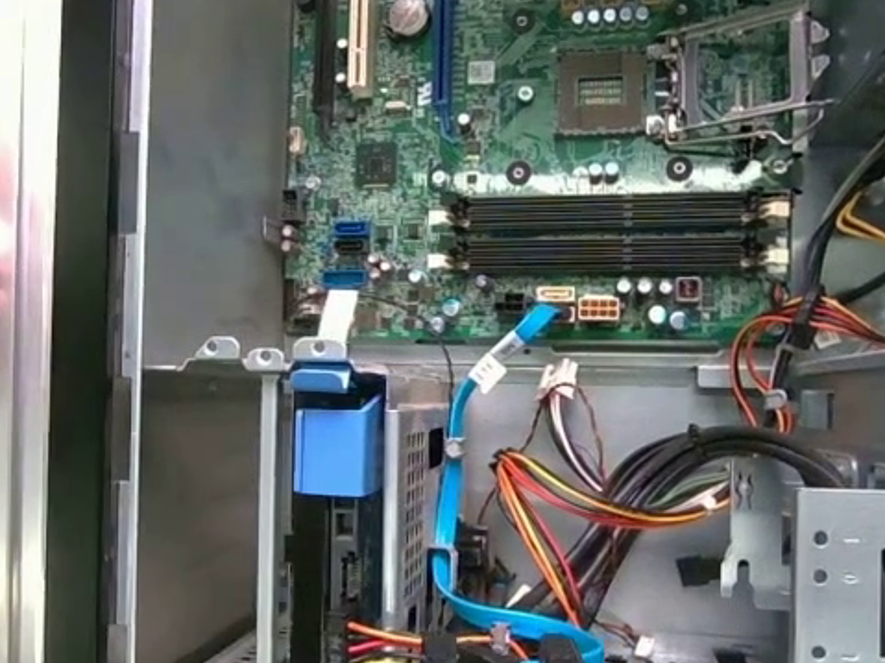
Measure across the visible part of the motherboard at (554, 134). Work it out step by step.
Physical size: about 24.1 cm
Edge pixels: (290, 131), (796, 138)
Size in the image = sqrt((796 - 290)^2 + (138 - 131)^2) = 506 px
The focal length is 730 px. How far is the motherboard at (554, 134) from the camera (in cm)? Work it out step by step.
Distance from the camera = focal length * physical size / size in the image = 730 * 24.1 / 506 = 34.8 cm
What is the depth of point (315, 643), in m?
0.23
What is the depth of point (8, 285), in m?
0.43
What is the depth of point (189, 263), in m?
0.30
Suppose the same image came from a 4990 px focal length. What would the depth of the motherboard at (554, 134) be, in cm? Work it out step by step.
Distance from the camera = focal length * physical size / size in the image = 4990 * 24.1 / 506 = 237.7 cm
